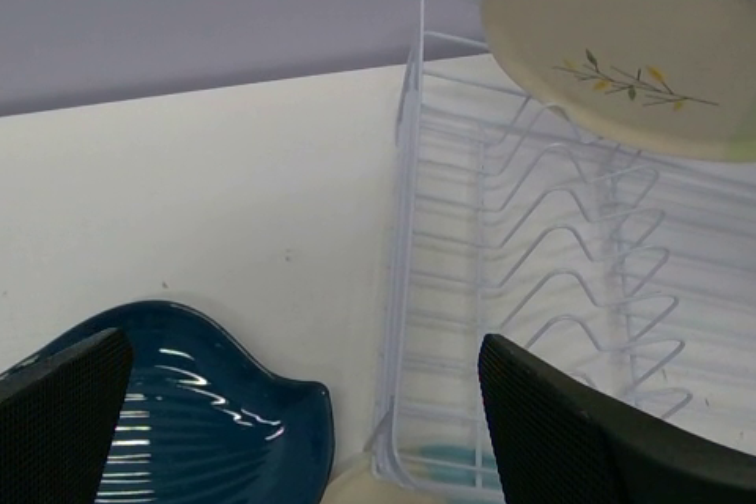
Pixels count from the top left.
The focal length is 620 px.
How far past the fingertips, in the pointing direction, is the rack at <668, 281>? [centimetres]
20.7 centimetres.
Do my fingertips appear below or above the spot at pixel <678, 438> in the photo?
Above.
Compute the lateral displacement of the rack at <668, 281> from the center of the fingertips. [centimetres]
Right by 26.0 centimetres.
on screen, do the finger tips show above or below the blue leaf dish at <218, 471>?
Above.
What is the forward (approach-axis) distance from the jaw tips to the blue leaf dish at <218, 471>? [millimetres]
45 millimetres.
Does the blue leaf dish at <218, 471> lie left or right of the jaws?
Left.
